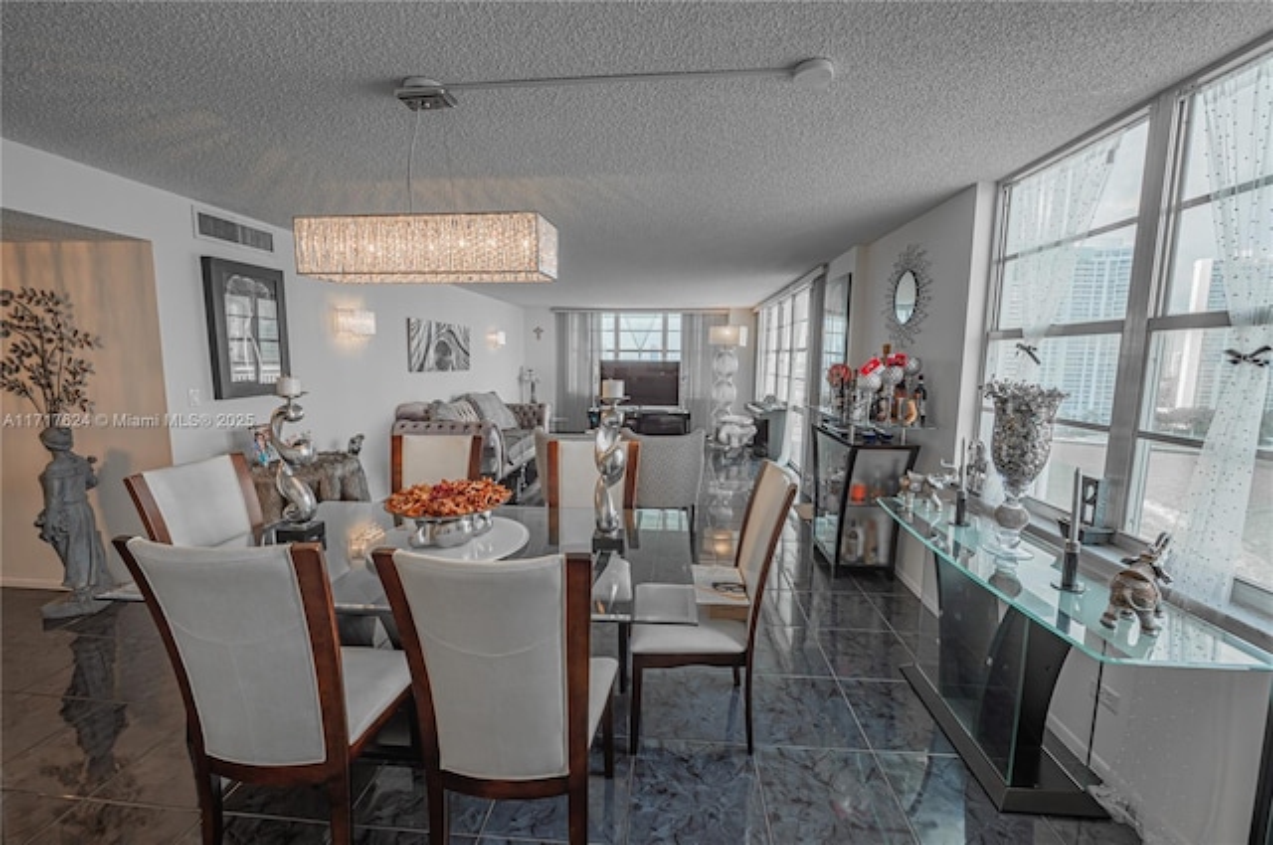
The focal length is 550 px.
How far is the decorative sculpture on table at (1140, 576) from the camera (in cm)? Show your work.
Edge pixels: (1168, 532), (1143, 632)
Actual size ≈ 27.4 cm
Size in the image = √((1168 - 1143)² + (632 - 532)²) = 103 px
Distance = focal length × actual size / size in the image = 550 × 27.4 / 103 = 146.3 cm
